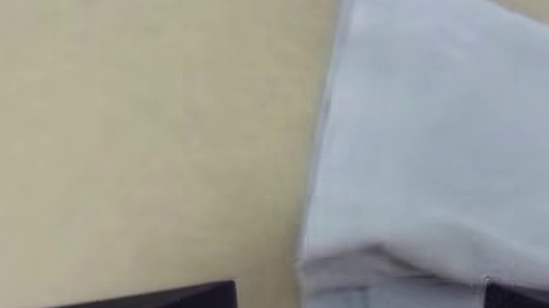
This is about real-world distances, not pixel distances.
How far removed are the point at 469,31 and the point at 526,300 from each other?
16.9 cm

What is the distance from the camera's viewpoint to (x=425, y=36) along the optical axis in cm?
20.6

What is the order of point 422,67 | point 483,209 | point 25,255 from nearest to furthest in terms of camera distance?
point 25,255
point 483,209
point 422,67

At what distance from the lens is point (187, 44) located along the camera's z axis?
19.6 centimetres

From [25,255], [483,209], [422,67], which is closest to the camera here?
[25,255]

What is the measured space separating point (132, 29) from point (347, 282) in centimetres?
14.6

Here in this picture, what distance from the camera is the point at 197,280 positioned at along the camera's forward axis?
0.522 ft

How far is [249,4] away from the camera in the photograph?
20.7cm

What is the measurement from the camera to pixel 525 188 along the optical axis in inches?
7.09

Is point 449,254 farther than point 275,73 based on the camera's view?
No

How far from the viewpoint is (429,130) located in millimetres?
188

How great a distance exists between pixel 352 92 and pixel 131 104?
96 mm

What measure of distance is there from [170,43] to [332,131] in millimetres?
83

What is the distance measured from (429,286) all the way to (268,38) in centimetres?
12.9

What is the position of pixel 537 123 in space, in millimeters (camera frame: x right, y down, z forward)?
(128, -17, 192)

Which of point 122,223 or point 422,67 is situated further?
point 422,67

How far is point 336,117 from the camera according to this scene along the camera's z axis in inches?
7.43

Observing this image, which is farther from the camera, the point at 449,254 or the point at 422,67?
the point at 422,67

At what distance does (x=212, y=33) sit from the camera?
199mm

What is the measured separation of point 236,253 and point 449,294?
87 millimetres

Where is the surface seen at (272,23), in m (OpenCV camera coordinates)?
(-0.002, -0.061, 0.204)

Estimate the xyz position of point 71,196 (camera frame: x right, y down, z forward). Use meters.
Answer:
(-0.082, 0.015, 0.166)

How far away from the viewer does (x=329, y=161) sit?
18.1 centimetres
